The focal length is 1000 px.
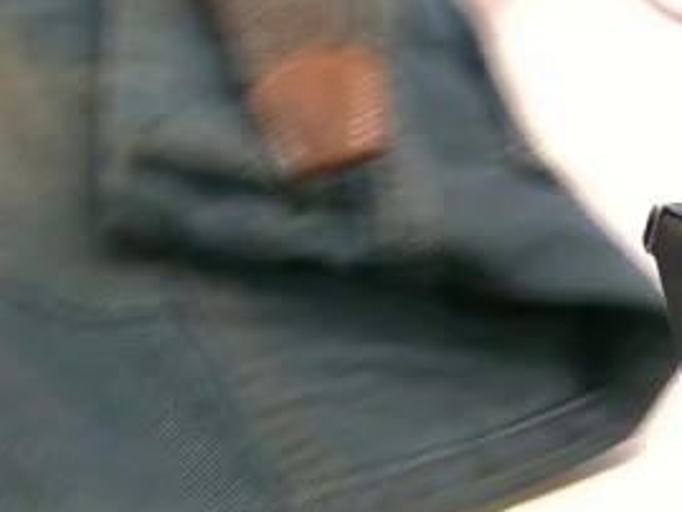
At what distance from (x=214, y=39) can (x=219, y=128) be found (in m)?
0.04

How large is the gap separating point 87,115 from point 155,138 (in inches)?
1.18

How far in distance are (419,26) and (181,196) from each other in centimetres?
14.0

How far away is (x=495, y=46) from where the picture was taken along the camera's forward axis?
406 mm

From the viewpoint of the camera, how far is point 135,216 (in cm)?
23.7

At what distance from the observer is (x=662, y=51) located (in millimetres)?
460

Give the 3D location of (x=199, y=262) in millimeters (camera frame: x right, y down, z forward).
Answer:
(-34, 1, 238)

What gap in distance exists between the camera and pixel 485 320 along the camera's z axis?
10.25 inches

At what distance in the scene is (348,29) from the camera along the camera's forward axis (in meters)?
0.29

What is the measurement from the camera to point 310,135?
26.2 centimetres

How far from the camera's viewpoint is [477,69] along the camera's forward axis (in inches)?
13.85

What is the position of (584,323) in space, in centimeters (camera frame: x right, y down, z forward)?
(6.3, 1.7, 26.9)

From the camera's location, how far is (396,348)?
0.795ft

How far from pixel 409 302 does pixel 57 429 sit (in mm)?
101

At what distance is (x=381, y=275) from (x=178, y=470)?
8.4cm

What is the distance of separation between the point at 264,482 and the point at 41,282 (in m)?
0.07

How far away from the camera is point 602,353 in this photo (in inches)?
10.50

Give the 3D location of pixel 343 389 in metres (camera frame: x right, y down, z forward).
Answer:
(0.000, 0.030, 0.227)
